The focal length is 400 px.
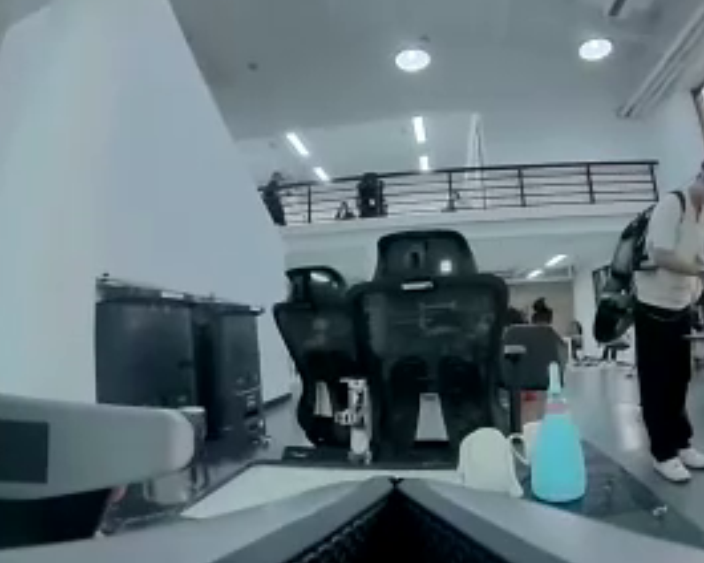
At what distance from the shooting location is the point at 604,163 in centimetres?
565.5

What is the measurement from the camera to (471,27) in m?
5.10

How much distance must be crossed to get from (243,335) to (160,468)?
244.6 cm

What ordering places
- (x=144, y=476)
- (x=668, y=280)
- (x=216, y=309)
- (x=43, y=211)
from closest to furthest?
(x=144, y=476)
(x=43, y=211)
(x=668, y=280)
(x=216, y=309)

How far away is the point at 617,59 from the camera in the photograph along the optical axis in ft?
16.68

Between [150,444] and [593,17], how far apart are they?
21.547 feet

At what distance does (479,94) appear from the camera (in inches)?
245.11

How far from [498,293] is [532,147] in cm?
609.6

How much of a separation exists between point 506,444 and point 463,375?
0.64 metres

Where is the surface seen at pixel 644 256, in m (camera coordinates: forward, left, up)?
(1.696, -1.456, 0.135)

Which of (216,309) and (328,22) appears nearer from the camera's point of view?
(216,309)

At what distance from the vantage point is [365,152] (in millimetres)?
7136

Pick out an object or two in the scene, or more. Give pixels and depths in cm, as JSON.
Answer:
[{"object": "bottle", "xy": [559, 450], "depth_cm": 52.0}]

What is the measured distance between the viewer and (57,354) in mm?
1023

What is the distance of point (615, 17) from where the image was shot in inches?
151.71

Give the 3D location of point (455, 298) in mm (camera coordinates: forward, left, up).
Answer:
(1178, -311, -52)

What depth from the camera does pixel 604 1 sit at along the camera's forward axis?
12.830 feet

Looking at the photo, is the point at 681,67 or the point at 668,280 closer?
the point at 668,280
